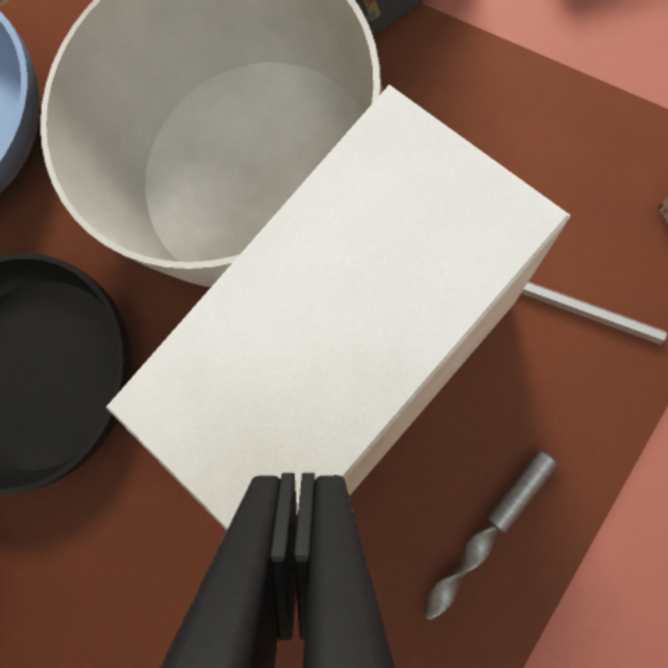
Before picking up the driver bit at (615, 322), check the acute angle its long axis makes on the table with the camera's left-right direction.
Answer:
approx. 24 deg
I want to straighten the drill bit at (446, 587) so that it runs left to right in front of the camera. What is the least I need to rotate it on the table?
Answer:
approx. 51 deg
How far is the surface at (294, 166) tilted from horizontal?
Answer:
approx. 0 deg
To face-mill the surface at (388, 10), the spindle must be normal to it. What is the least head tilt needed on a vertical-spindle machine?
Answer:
approx. 65 deg
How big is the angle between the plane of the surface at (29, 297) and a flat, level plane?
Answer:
approx. 0 deg
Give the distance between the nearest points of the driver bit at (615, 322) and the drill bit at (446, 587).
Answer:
approx. 5.1 centimetres
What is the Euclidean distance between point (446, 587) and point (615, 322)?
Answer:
approx. 11.2 centimetres
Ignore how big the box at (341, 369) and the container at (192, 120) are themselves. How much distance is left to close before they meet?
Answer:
approx. 0.6 centimetres
